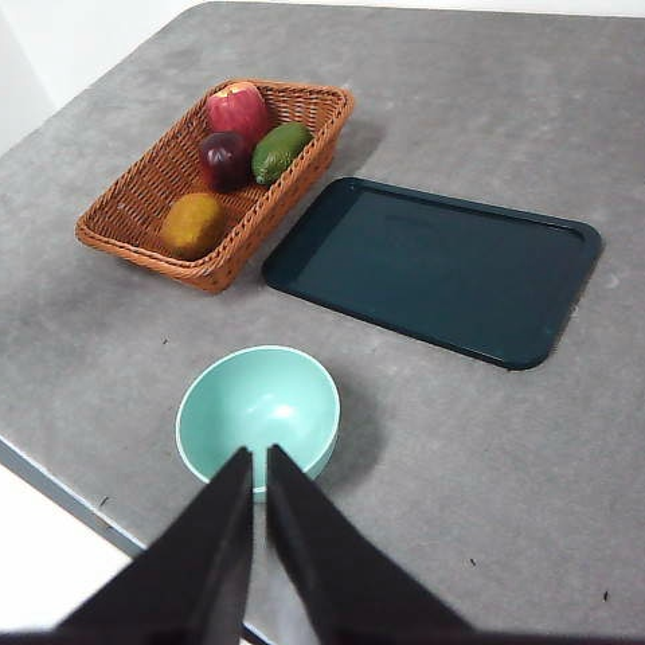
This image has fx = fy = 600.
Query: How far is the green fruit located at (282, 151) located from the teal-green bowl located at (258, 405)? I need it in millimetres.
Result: around 277 millimetres
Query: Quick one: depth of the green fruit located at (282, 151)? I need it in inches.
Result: around 24.3 inches
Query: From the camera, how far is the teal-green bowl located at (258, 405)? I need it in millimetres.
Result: around 484 millimetres
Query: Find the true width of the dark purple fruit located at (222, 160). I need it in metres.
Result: around 0.053 metres
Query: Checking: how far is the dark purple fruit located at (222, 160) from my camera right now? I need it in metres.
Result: around 0.636 metres
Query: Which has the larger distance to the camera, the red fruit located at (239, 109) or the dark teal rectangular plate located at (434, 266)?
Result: the red fruit
